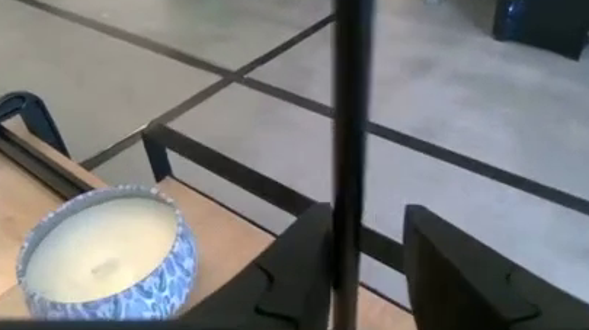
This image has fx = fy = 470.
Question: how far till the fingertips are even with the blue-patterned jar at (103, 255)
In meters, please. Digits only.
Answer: 0.053

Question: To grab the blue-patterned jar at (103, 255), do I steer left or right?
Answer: left

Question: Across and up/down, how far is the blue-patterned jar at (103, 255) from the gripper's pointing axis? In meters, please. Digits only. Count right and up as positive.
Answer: -0.094, -0.045

